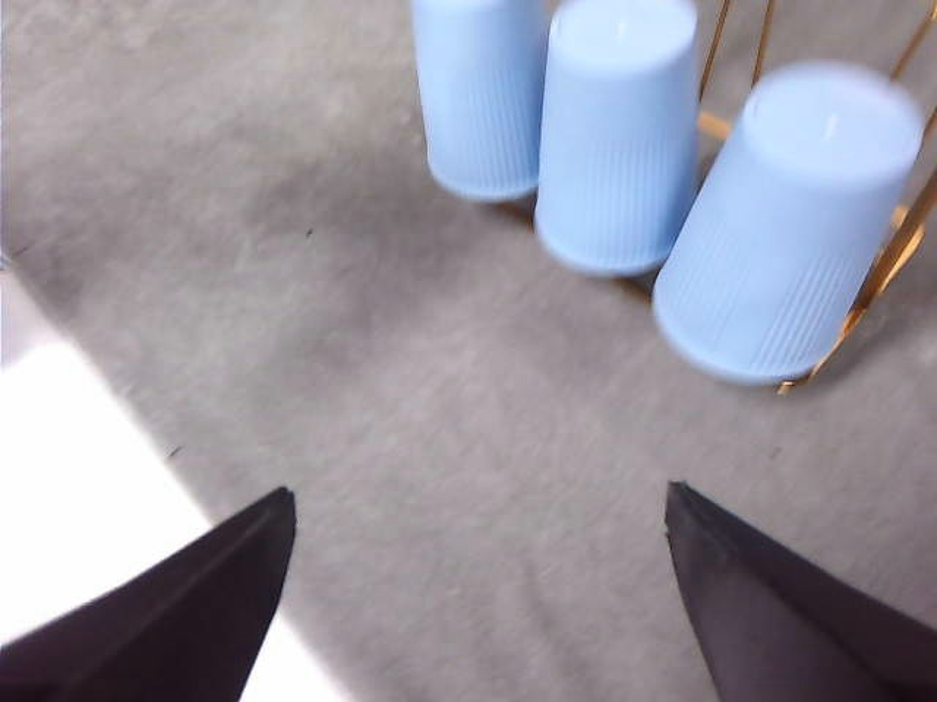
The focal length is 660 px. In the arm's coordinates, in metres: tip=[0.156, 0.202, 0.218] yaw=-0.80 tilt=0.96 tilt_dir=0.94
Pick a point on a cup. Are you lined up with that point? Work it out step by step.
Cup: at (782, 237)
Where the gripper would land if it went straight down: (583, 660)
Offset right in the image ~ 0.087 m
Offset up in the image ~ 0.113 m
Image right, in the arm's axes = (cos(yaw), sin(yaw)) = (cos(-0.80), sin(-0.80)) = (0.697, -0.717)
Image up, in the arm's axes = (-sin(yaw), cos(yaw)) = (0.717, 0.697)
Move = offset right * image right + offset up * image up = 0.087 * (0.697, -0.717) + 0.113 * (0.717, 0.697) = (0.142, 0.016) m
Target = tip + move = (0.156, 0.202) + (0.142, 0.016) = (0.298, 0.218) m
Distance to move = sqrt(0.142**2 + 0.016**2) = 0.143 m
Lined up (within 0.02 m)? 0.143 >= 0.02, so no
